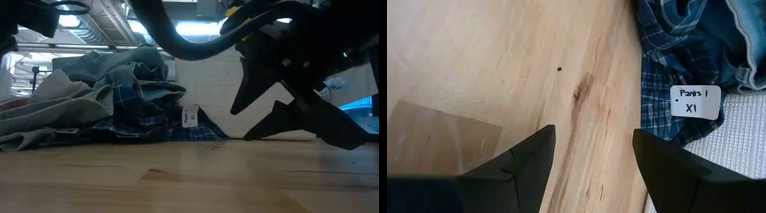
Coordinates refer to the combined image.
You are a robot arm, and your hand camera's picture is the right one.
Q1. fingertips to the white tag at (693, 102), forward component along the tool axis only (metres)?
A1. 0.096 m

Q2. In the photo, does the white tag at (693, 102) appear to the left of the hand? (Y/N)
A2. N

